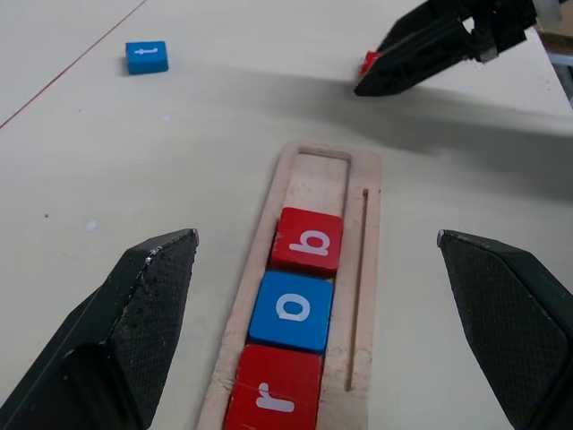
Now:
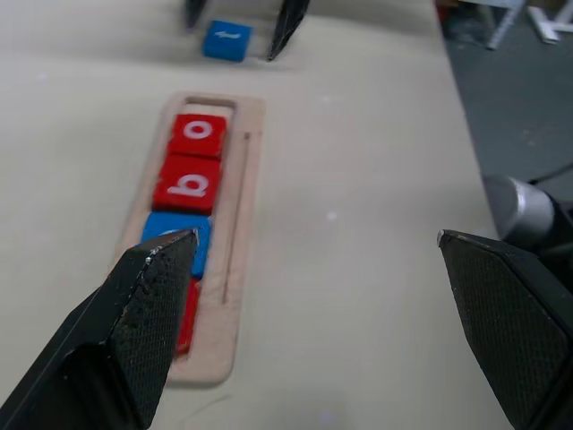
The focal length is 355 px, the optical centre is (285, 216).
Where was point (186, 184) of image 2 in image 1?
[306, 241]
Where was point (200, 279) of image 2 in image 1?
[321, 355]
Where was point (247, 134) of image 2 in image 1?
[365, 191]
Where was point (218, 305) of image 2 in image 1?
[342, 392]
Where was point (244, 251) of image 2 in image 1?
[370, 326]
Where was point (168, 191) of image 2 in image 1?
[287, 247]
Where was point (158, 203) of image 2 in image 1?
[275, 260]
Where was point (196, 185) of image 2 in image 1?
[317, 244]
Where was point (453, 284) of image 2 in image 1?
on the gripper
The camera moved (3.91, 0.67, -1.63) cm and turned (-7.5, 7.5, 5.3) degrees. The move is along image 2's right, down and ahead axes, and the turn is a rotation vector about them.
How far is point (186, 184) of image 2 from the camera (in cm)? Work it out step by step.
Same point in image 1: (306, 241)
Lens distortion: small
Without the rotation = (306, 241) rotated by (7.5, -7.5, -5.3) degrees = (260, 195)
Disparity in x = 260 − 186 = 74 px
Pixels from centre = 260 − 285 = -25 px
Depth = (focal length × move right − pixels from centre × move ahead) / disparity = (355 × 3.91 − (-25) × (-1.63)) / 74 = (1388.05 − 40.75) / 74 = 1347.3 / 74 = 18.2 cm
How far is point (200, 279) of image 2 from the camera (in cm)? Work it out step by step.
Same point in image 1: (321, 355)
Lens distortion: small
Without the rotation = (321, 355) rotated by (7.5, -7.5, -5.3) degrees = (284, 301)
Disparity in x = 284 − 200 = 84 px
Pixels from centre = 284 − 285 = -1 px
Depth = (focal length × move right − pixels from centre × move ahead) / disparity = (355 × 3.91 − (-1) × (-1.63)) / 84 = (1388.05 − 1.63) / 84 = 1386.42 / 84 = 16.5 cm
